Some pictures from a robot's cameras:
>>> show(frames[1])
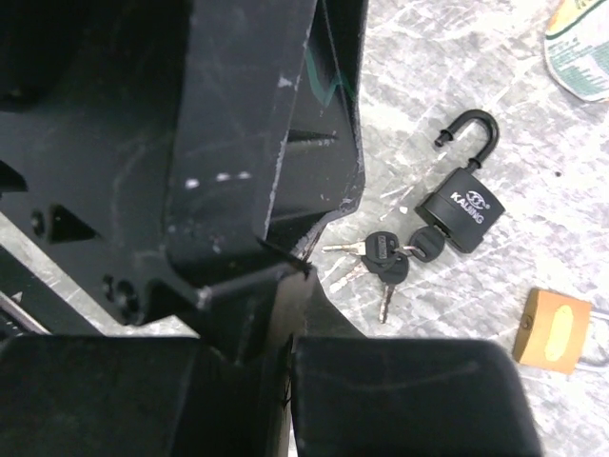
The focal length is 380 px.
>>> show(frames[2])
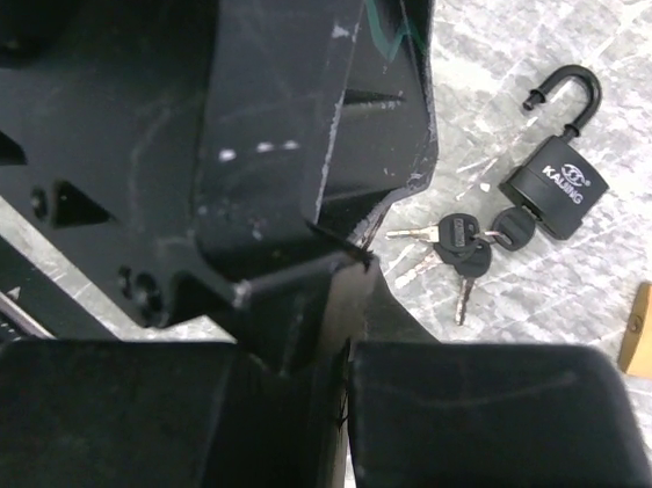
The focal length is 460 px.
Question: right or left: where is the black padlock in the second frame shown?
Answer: right

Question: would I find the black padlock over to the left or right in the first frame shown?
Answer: right

